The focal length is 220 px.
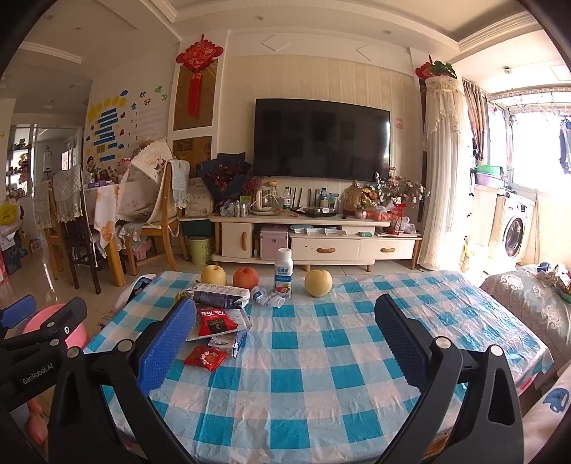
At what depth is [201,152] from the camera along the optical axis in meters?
1.800

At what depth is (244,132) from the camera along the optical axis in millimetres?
1769

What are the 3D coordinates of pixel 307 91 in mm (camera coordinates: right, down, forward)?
(185, -1306, 1662)

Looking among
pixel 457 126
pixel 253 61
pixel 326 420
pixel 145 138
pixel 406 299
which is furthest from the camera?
pixel 145 138

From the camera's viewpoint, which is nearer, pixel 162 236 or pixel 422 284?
pixel 422 284

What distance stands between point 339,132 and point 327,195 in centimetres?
57.1

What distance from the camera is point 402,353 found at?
75mm

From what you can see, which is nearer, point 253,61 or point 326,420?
point 326,420

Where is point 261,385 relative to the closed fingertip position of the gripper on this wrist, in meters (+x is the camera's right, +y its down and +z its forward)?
(-0.045, 0.221, 0.186)

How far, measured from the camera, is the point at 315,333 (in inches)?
18.11

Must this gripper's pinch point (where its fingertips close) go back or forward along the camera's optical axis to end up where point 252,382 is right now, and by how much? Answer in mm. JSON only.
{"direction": "forward", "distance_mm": 190}

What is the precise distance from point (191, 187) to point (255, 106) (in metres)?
0.902

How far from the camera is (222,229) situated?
168.3cm

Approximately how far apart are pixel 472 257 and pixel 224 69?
306.9 cm

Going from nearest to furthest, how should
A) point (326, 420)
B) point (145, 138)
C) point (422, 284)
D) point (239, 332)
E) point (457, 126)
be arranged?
point (326, 420) < point (239, 332) < point (422, 284) < point (457, 126) < point (145, 138)

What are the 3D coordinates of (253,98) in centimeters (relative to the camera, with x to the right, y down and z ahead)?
(-29.9, -123.9, 167.9)

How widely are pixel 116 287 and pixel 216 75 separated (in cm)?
203.5

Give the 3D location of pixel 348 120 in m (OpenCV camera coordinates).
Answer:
(0.541, -1.021, 1.686)

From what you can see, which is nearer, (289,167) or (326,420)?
(326,420)

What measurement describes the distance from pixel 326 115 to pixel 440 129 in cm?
102.2

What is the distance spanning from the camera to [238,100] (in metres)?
1.682

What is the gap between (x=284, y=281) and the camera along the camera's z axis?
595 mm

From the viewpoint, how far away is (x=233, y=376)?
32.9 cm

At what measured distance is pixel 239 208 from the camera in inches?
64.75

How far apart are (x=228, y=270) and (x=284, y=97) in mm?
1578

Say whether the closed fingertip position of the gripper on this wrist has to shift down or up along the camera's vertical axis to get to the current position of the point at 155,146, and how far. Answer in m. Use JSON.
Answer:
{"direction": "up", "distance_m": 0.698}

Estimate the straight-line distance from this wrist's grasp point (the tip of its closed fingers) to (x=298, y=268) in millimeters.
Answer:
1687
